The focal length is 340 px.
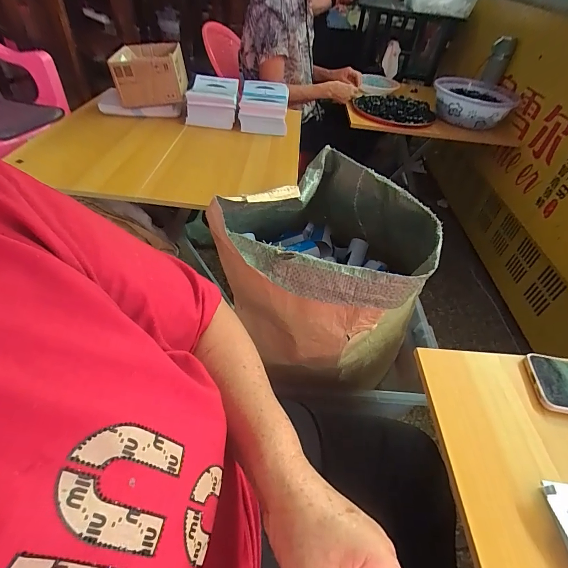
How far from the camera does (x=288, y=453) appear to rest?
0.222 metres

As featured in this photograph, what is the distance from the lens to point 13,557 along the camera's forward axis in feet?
0.417

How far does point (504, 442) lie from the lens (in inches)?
14.56

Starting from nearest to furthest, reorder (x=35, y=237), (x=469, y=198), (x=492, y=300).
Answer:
(x=35, y=237) → (x=492, y=300) → (x=469, y=198)

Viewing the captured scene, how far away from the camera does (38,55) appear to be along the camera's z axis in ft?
4.287

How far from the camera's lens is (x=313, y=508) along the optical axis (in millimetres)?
193

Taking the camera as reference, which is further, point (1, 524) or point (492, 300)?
point (492, 300)

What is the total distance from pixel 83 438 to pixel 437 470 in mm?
464

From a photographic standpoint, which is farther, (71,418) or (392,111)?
(392,111)

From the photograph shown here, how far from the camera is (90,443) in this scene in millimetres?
155

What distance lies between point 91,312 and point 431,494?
1.562 feet

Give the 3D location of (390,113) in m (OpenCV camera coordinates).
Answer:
(0.380, -0.605, 1.199)

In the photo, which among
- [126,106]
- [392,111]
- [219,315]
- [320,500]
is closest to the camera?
[320,500]

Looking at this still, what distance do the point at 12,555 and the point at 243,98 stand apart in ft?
3.322

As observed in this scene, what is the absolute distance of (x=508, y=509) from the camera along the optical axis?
331mm

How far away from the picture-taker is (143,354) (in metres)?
0.188

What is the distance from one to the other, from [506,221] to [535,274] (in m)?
0.260

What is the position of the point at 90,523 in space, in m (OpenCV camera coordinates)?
(-0.083, 0.102, 0.144)

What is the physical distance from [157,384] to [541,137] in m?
1.461

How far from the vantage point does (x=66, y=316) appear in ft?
0.543

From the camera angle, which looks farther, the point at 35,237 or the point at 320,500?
the point at 320,500

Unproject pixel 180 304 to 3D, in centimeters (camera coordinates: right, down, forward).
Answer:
(-8.1, 1.6, 26.3)

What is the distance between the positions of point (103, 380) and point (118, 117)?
3.113 feet
